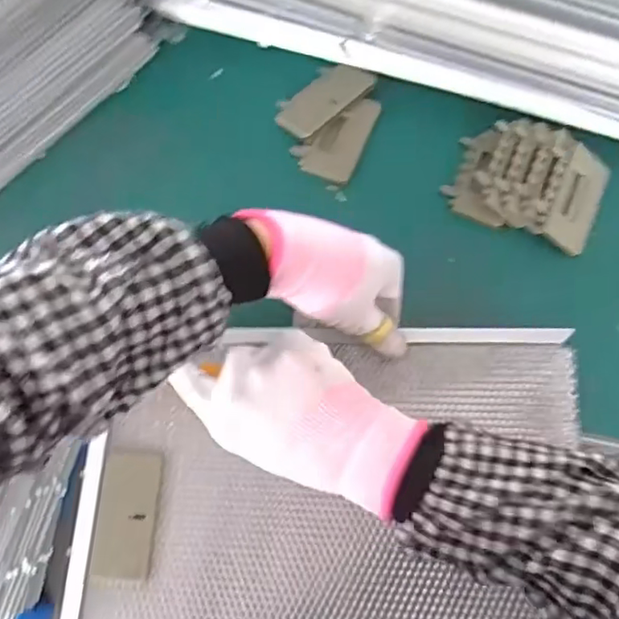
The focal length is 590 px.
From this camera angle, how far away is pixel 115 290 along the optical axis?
0.270 metres

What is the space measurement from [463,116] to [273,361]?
11.94 inches

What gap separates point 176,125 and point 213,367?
258mm

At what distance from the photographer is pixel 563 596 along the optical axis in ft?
0.955

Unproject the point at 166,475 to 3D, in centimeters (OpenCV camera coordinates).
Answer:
(-10.3, 12.0, 42.3)

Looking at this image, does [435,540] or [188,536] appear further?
[188,536]

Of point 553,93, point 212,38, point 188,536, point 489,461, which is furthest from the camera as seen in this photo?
point 212,38

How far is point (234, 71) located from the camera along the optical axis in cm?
54.8

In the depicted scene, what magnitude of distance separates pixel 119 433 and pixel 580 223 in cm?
39.5

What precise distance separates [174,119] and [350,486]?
0.372 metres

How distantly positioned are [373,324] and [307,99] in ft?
0.784

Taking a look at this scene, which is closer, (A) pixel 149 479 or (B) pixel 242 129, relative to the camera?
(A) pixel 149 479

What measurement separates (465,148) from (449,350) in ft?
0.635

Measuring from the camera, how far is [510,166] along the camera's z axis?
18.70 inches

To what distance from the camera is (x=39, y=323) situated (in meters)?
0.256

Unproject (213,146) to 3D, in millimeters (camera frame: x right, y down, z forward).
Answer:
(-88, -150, 538)

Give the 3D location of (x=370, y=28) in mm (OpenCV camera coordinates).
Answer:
(48, -222, 463)

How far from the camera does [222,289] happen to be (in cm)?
29.9

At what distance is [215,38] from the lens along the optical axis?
55.4 cm

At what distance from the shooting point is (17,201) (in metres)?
0.511

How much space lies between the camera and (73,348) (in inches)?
10.37

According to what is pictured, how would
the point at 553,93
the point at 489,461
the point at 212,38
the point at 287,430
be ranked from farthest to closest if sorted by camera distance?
the point at 212,38 → the point at 553,93 → the point at 287,430 → the point at 489,461

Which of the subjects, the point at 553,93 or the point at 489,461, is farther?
the point at 553,93
